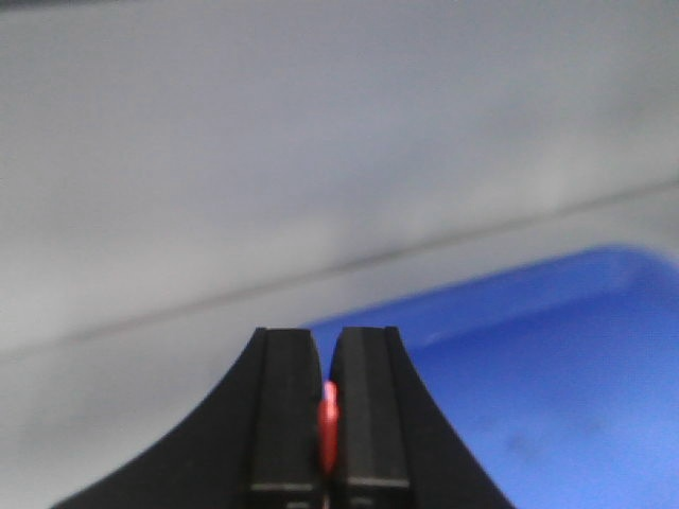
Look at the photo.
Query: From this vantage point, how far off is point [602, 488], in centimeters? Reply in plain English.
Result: Close to 27.5 centimeters.
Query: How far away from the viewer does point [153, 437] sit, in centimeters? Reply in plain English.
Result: Its depth is about 35.3 centimeters.
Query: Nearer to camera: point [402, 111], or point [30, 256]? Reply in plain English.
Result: Looks like point [30, 256].
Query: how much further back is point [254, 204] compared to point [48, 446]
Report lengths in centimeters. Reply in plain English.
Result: Point [254, 204] is 13.8 centimeters farther back.
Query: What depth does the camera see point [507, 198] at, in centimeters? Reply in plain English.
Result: 58.8 centimeters or so.
